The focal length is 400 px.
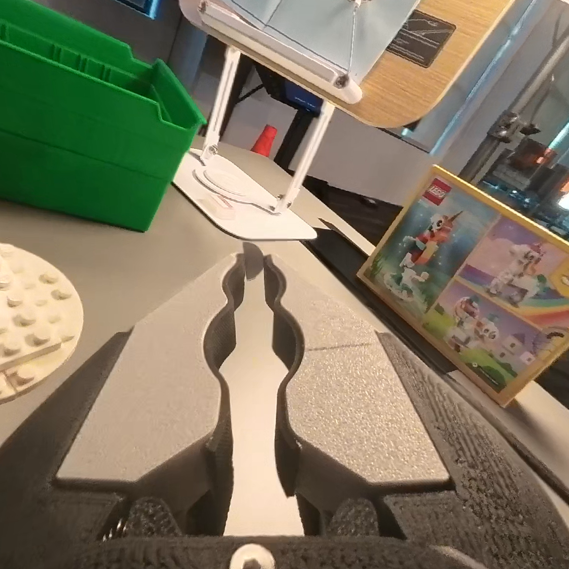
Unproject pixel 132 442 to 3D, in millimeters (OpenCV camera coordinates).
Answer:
(-27, 28, 68)

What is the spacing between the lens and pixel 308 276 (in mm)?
409

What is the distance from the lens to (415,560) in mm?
51

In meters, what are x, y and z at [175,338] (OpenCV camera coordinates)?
(-0.027, 0.013, 0.092)

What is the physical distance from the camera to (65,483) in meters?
0.061

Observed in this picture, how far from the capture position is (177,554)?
0.050 m

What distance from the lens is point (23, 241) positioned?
0.243 metres

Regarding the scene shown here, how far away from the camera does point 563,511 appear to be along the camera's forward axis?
0.292 meters

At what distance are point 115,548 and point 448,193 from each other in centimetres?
41.4

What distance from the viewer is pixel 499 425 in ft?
1.141

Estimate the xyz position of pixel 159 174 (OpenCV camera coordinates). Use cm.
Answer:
(-9.5, -8.1, 29.3)

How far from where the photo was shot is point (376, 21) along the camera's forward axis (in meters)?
0.385

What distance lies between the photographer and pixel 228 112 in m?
1.612
